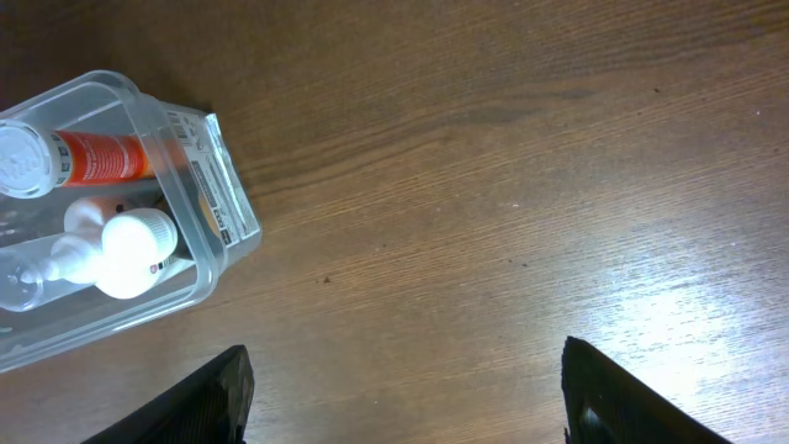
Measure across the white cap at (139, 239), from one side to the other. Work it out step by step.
Actual span ≈ 3.1 cm
Opposite edges: (139, 209), (139, 268)
Span in the image = 268 - 209 = 59 px
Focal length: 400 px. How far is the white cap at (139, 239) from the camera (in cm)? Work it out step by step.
Distance = focal length × actual span / span in the image = 400 × 3.1 / 59 = 21.0 cm
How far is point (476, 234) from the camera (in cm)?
29.9
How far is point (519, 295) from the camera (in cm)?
30.4
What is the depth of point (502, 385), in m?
0.32
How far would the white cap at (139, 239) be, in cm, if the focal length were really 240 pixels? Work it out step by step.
Distance = focal length × actual span / span in the image = 240 × 3.1 / 59 = 12.6 cm
